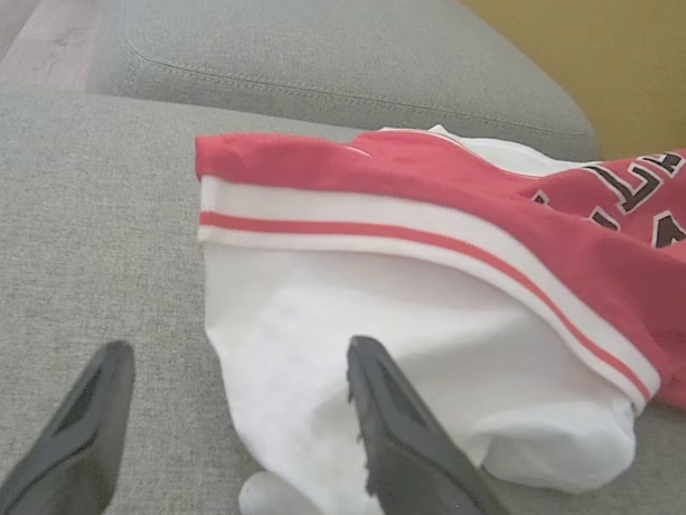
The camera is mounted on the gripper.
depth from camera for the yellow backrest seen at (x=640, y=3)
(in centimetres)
71.3
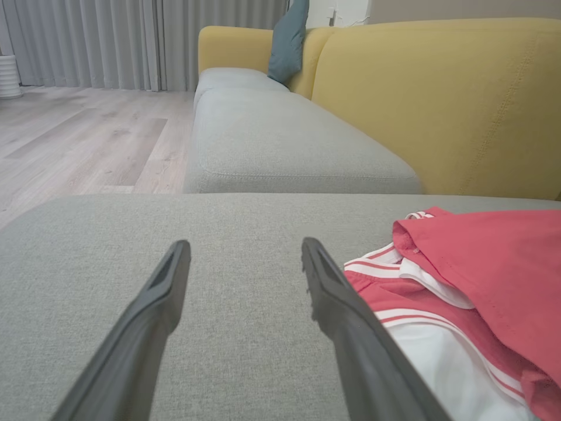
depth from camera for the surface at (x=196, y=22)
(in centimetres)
308.6
